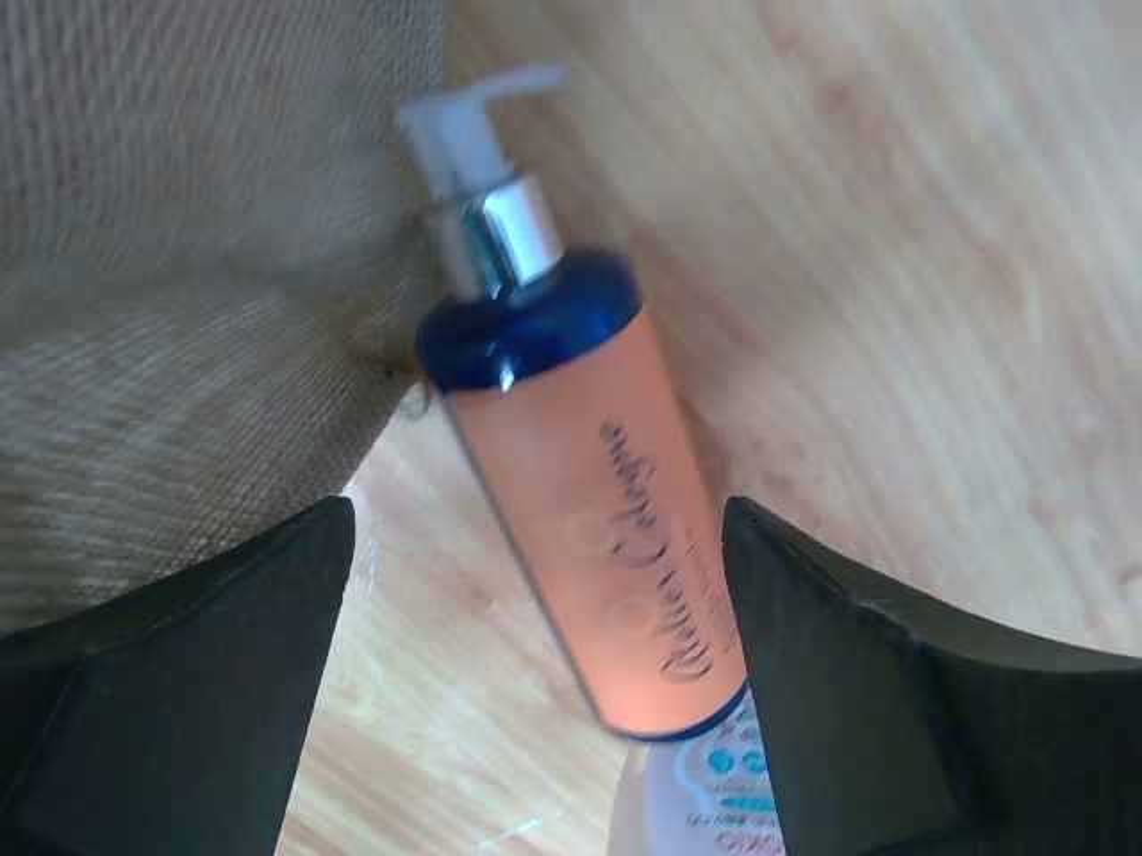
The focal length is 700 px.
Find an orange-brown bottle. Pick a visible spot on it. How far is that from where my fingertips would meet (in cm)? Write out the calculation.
Where the fingertips would meet: at (536, 514), depth ~ 14.9 cm
Orange-brown bottle: at (541, 355), depth ~ 14.7 cm
Ahead = object depth - fingertip depth = 14.7 - 14.9 = -0.2 cm
Right of the fingertips ~ 0.1 cm
Down from the fingertips ~ -3.4 cm
Total distance = sqrt(ahead**2 + right**2 + down**2) = sqrt((-0.2)**2 + 0.1**2 + (-3.4)**2) = 3.4 cm
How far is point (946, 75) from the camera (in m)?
0.156
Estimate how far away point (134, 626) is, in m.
0.080
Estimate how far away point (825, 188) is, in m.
0.171
